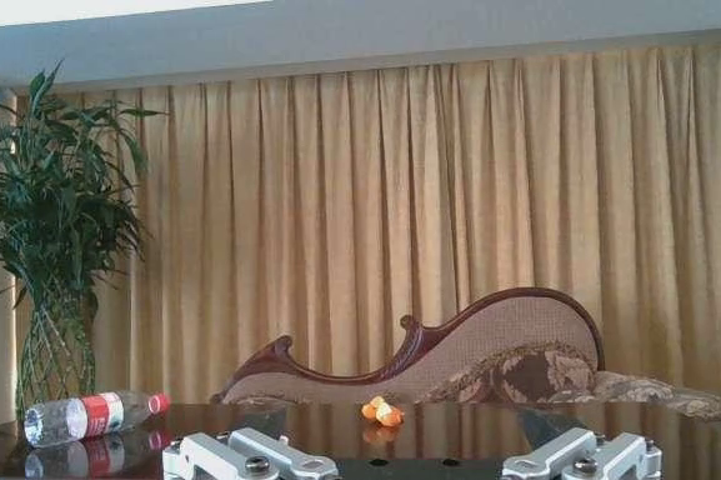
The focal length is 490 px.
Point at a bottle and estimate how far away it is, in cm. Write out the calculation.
Location: (58, 421)
Endpoints: (93, 395), (100, 434)
Apparent size = √((100 − 93)² + (434 − 395)²) = 40 px
True size ≈ 6.0 cm
Distance = focal length × true size ÷ apparent size = 490 × 6.0 ÷ 40 = 73.5 cm
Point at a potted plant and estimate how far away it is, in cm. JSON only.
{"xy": [61, 219], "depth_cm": 211.0}
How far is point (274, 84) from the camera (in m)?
2.797
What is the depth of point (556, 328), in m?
2.025
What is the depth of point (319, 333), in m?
2.739
